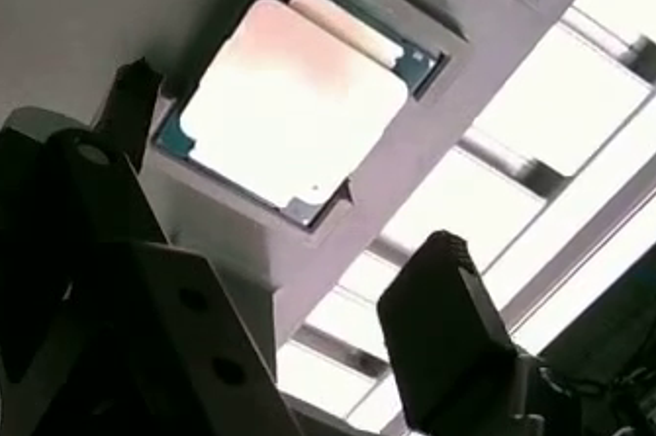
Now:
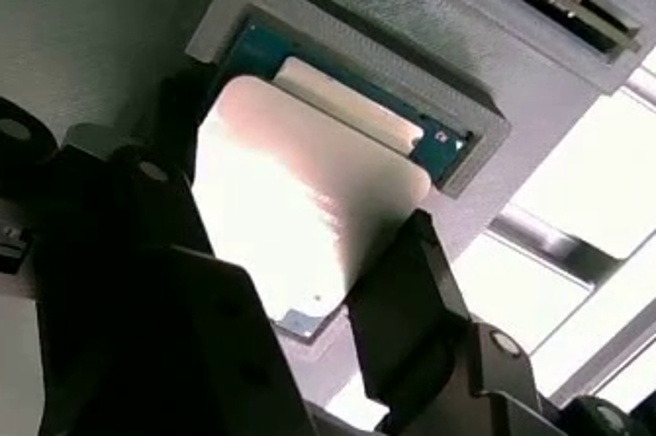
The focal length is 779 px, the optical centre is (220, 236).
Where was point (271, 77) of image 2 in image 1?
[287, 0]
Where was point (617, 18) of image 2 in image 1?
out of view
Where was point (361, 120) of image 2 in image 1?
[357, 42]
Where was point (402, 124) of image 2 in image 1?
[387, 44]
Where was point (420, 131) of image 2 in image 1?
[401, 51]
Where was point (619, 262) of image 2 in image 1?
[568, 179]
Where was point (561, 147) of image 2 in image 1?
[518, 76]
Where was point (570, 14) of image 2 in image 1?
out of view
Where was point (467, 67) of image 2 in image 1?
out of view
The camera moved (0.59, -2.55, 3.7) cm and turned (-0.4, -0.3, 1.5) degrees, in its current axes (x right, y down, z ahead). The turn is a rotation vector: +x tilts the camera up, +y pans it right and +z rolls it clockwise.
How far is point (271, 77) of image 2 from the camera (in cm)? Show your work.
In image 1: (287, 0)
Lens distortion: small
With the camera's turn undone = (287, 0) rotated by (0.4, 0.3, -1.5) degrees = (285, -8)
Shift in y = -8 - 77 = -85 px
Pixels from centre = -8 - 236 = -244 px
Depth = (focal length · move down - pixels from centre · move ahead) / shift = (779 · (-2.55) - (-244) · 3.7) / (-85) = (-1986.45 - (-902.8)) / (-85) = -1083.65 / (-85) = 12.7 cm
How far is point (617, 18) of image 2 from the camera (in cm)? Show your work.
In image 1: out of view, so can't triangulate
Estimated depth ≈ 11.5 cm
